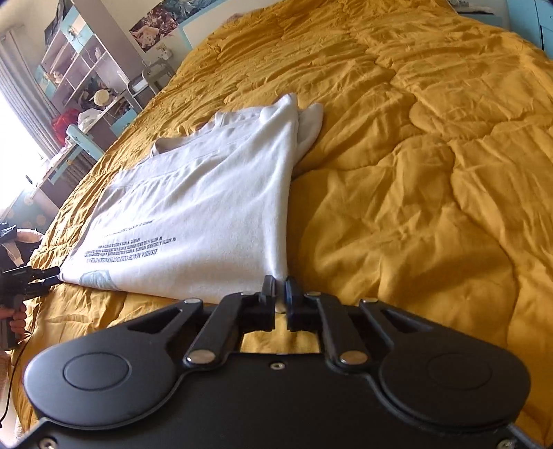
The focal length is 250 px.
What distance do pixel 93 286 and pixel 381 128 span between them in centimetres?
39.5

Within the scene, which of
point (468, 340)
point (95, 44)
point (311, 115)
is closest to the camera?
point (468, 340)

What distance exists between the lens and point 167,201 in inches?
11.90

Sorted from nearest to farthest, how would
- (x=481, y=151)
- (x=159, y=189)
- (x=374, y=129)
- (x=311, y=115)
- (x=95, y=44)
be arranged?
(x=481, y=151) < (x=374, y=129) < (x=311, y=115) < (x=159, y=189) < (x=95, y=44)

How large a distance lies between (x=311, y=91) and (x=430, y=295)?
1.152ft

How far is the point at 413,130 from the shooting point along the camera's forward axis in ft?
0.673

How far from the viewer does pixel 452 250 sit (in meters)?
0.117

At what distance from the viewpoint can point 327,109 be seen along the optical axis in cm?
30.1

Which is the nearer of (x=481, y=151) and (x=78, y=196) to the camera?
(x=481, y=151)

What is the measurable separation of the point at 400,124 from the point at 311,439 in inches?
9.89

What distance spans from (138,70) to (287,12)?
1.375 metres

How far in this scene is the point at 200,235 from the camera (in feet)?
0.713

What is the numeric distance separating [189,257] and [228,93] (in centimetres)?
54.6

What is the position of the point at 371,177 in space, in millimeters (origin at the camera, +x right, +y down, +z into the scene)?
(72, -35, 189)

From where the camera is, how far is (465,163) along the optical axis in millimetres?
152

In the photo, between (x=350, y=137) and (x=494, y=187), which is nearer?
(x=494, y=187)

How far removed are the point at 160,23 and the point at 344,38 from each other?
1.690 m

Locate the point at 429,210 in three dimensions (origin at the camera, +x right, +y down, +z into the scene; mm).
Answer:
(97, -7, 145)

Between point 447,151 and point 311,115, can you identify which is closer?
point 447,151

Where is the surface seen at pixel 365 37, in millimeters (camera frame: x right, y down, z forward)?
(218, -462, 492)

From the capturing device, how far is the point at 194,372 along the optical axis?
0.166ft

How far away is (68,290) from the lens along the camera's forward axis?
1.045 ft

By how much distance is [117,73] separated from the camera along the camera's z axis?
1.592 metres
